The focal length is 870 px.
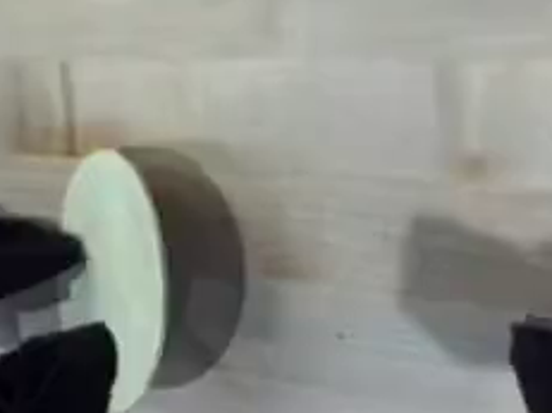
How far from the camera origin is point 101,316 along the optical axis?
405 mm

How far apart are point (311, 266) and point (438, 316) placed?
5.8 centimetres

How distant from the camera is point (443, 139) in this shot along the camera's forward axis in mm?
329

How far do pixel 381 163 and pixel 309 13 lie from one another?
0.220 feet

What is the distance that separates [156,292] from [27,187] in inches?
4.93

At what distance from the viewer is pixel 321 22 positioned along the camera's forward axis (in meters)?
0.352

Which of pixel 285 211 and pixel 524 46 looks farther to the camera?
pixel 285 211

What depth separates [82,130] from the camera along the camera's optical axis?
1.376 feet

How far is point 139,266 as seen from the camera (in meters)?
0.368

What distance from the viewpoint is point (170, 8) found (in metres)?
0.389

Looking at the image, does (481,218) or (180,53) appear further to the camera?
(180,53)

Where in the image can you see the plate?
[113,287]

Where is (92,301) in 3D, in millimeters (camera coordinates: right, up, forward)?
(-87, -45, 414)

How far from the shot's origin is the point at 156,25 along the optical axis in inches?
15.48

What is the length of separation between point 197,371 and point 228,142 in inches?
4.17

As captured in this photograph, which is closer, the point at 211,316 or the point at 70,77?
the point at 211,316

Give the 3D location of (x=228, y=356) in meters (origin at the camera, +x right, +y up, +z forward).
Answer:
(-0.021, -0.068, 0.388)

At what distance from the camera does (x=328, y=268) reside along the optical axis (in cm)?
35.9
